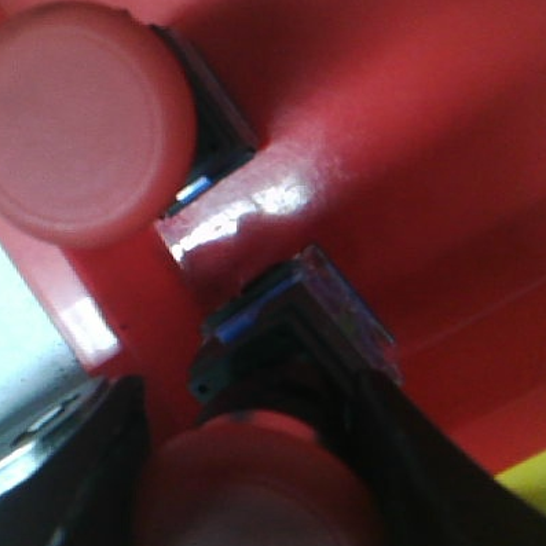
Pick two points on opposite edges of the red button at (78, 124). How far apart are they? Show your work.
Physical size ≈ 3.6 cm
Edge pixels: (23, 14), (131, 230)
Size in the image = √((131 - 23)² + (230 - 14)²) = 241 px
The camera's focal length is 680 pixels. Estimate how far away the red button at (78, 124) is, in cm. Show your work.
Depth = focal length × physical size / size in the image = 680 × 3.6 / 241 = 10.2 cm
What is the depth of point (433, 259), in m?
0.176
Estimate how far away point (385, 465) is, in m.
0.092
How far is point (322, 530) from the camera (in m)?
0.083
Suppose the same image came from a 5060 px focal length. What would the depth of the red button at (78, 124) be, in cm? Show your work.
Depth = focal length × physical size / size in the image = 5060 × 3.6 / 241 = 75.6 cm
